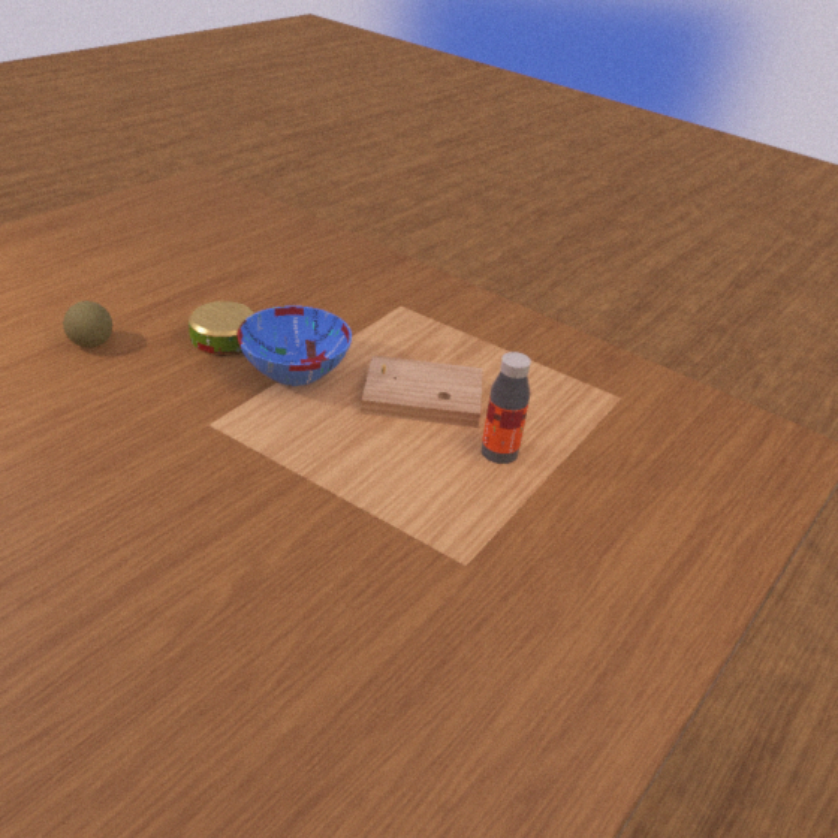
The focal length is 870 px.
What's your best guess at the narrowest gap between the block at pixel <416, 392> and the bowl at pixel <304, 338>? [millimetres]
33
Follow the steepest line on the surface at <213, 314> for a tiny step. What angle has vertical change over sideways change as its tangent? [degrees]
0
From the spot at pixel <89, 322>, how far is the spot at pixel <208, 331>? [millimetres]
139
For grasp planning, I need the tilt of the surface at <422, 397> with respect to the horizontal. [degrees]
0
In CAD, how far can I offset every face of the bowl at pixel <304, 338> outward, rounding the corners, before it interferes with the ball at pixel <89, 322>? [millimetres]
162
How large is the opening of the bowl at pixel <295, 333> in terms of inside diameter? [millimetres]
131
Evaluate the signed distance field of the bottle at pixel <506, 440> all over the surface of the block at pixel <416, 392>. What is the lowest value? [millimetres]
26
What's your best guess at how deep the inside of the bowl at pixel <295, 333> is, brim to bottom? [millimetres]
49
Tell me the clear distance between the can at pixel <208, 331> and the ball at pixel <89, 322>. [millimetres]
91
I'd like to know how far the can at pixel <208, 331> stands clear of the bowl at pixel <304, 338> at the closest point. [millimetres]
11
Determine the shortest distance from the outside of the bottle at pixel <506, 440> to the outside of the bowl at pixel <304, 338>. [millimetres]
190
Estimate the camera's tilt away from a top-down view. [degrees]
54
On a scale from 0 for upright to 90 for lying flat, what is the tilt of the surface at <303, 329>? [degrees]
34
